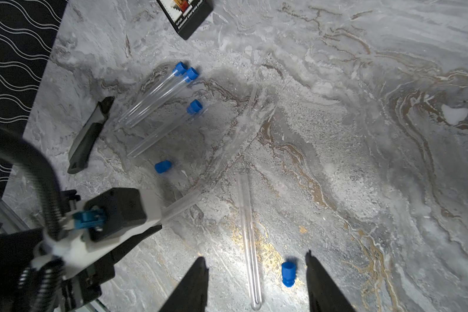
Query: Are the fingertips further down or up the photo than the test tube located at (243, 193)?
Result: down
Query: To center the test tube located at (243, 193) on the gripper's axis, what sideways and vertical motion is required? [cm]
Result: 2.3 to the left, 6.8 down
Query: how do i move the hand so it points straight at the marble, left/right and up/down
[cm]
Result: 12.9 to the right, 4.7 up
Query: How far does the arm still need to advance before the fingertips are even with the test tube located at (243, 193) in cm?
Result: 15.1
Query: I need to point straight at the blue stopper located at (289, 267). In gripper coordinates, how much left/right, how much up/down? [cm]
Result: 3.1 to the right, 11.2 down
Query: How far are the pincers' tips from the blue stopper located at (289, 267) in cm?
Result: 14.3
